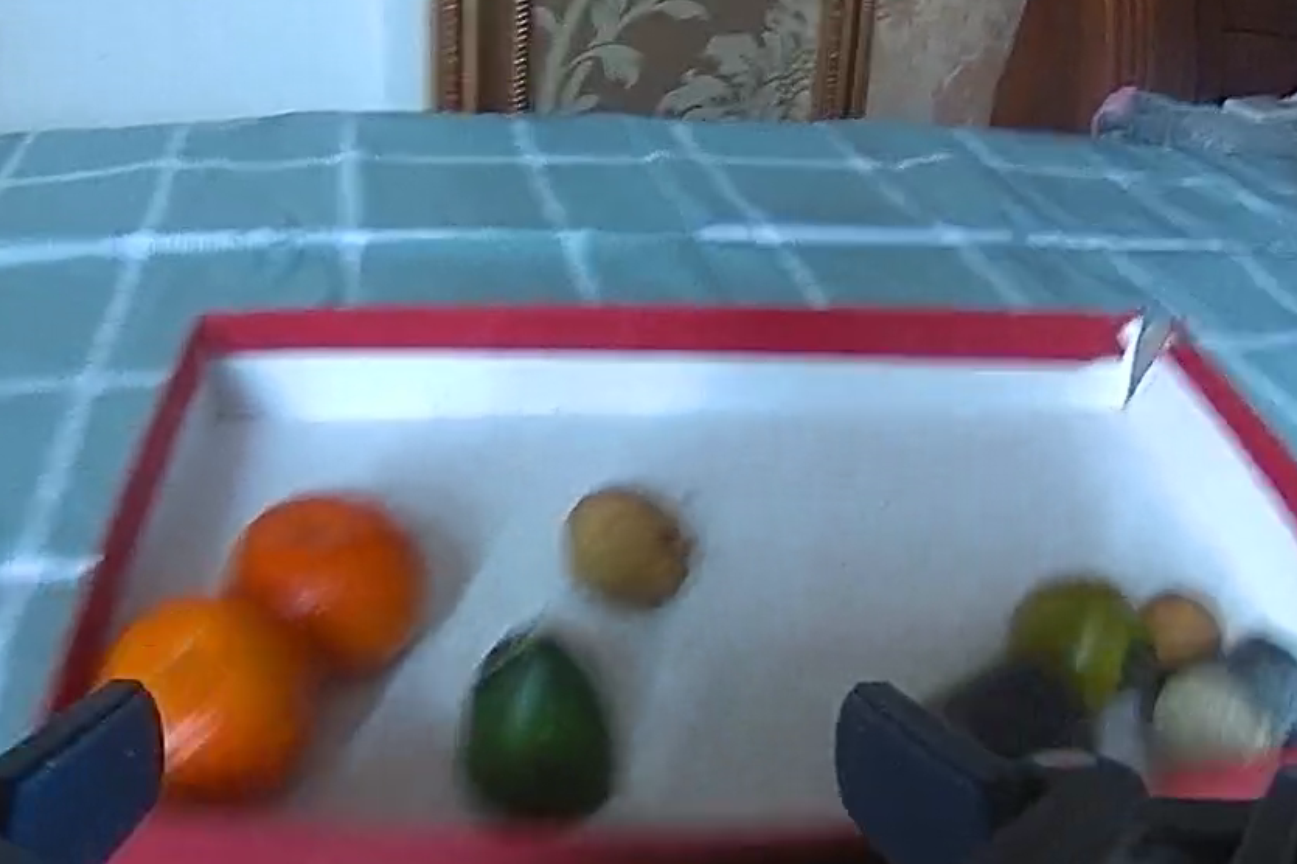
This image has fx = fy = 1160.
> Is the brown round fruit near 631,543 narrow enough for the fingers, given they open to 5 centimetres? Yes or no?
yes
> Tell me which way the green tomato near 1072,634 should move sideways to be centred in the frame.
left
> one word, left or right: which side of the green tomato near 1072,634 is the brown round fruit near 631,543 on in the picture?
left
> From the camera's view, to reach the green tomato near 1072,634, which way must the red box near 659,328 travel horizontally?
right
> Toward the green tomato near 1072,634 in the image: is the red box near 659,328 moved up or down?
down
> If the red box near 659,328 were slid to the dark green fruit near 538,728, which way would it move in the image, down or up?
down
> in the photo, does the dark green fruit near 538,728 have to go down or up to get to the brown round fruit near 631,543?
up
> Looking at the red box near 659,328, would the green tomato near 1072,634 have to come closer to the camera or go farther from it to end up there?
farther
